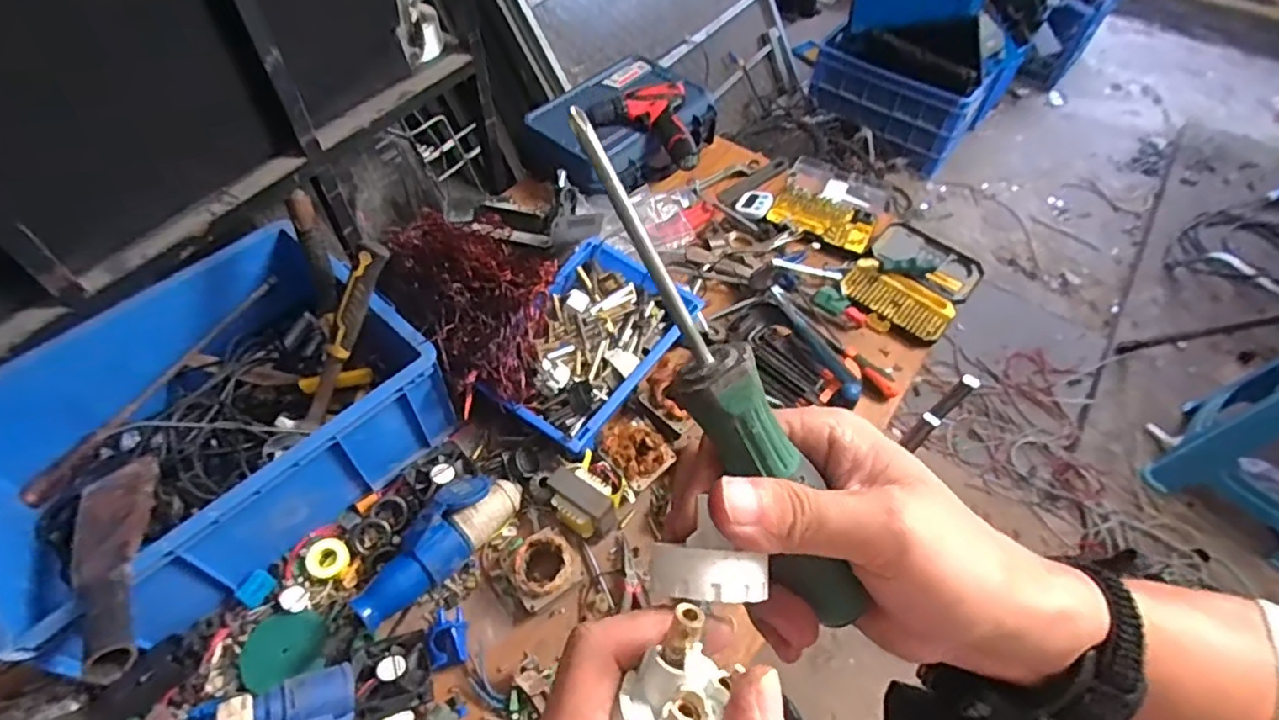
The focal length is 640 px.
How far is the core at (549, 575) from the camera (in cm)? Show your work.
Opposite edges: (515, 594), (574, 550)
Real span ≈ 9.1 cm
Apparent span = sqrt((574 - 515)^2 + (594 - 550)^2) = 74 px
Depth = focal length * real span / apparent span = 640 * 9.1 / 74 = 78.7 cm
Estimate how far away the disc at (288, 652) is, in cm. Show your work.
Opposite edges: (238, 670), (327, 625)
Real span ≈ 11.3 cm
Apparent span = sqrt((327 - 238)^2 + (670 - 625)^2) = 100 px
Depth = focal length * real span / apparent span = 640 * 11.3 / 100 = 72.3 cm
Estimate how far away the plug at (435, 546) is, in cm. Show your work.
Opposite edges: (353, 612), (519, 487)
Real span ≈ 25.3 cm
Apparent span = sqrt((519 - 353)^2 + (612 - 487)^2) = 208 px
Depth = focal length * real span / apparent span = 640 * 25.3 / 208 = 77.8 cm
